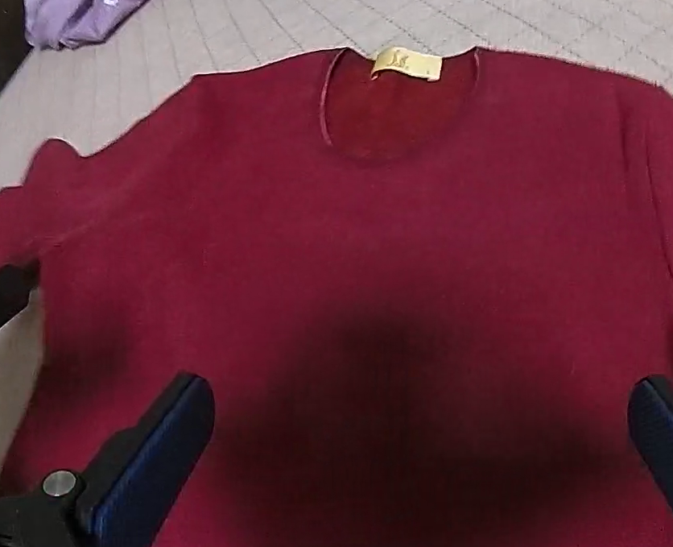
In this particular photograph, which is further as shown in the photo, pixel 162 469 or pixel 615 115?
pixel 615 115

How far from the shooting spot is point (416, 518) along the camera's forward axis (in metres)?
0.17

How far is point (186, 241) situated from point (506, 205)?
0.17 metres

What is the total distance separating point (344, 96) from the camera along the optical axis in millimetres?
305

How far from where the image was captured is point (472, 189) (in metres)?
0.24

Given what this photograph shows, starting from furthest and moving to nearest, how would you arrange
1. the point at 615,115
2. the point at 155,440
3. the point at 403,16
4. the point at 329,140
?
1. the point at 403,16
2. the point at 329,140
3. the point at 615,115
4. the point at 155,440

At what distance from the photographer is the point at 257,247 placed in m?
0.26

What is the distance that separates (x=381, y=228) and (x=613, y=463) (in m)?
0.15

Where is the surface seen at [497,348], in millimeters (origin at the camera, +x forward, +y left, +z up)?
(195, -65, -32)

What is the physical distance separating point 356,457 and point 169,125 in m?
0.26

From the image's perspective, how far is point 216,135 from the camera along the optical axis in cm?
31.5

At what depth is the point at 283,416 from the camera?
21.0 centimetres

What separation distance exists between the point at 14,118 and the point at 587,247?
0.67 metres

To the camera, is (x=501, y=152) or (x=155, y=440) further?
(x=501, y=152)

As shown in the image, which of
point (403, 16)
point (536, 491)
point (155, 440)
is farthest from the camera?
point (403, 16)

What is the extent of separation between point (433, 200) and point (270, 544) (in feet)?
0.58

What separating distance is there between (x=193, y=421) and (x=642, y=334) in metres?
0.17

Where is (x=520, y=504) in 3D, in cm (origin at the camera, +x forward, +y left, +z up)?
(15.9, -6.4, -8.7)

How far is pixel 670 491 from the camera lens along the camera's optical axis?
7.8 cm

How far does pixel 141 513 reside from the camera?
8.1 cm

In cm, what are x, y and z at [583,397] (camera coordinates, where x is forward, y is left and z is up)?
(17.0, -9.3, -5.0)

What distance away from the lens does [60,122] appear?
1.517 ft

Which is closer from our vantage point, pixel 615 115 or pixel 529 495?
pixel 529 495
